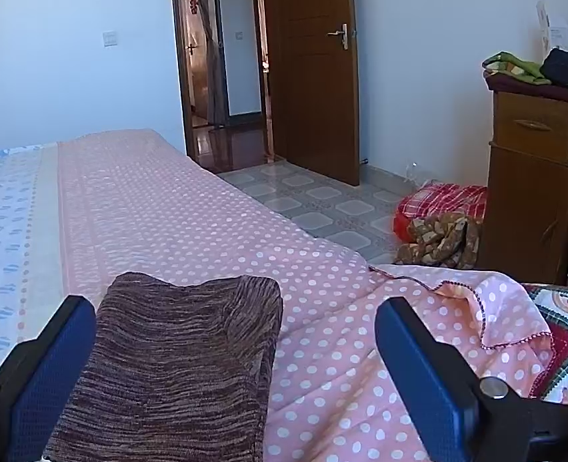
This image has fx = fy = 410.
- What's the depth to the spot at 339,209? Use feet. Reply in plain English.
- The distance between the camera and the spot at 339,209 comes out to 7.5 feet.
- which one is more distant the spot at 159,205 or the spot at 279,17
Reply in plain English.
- Of the spot at 159,205 and the spot at 279,17, the one sitting further away is the spot at 279,17.
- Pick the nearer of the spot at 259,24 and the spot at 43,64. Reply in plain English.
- In the depth comparison of the spot at 259,24 and the spot at 43,64, the closer one is the spot at 43,64.
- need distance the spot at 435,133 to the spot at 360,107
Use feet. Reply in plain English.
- Measured in 3D, the distance from the spot at 435,133 to the spot at 360,107 is 2.0 feet.
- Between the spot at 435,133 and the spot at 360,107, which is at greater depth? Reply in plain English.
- Of the spot at 435,133 and the spot at 360,107, the one sitting further away is the spot at 360,107.
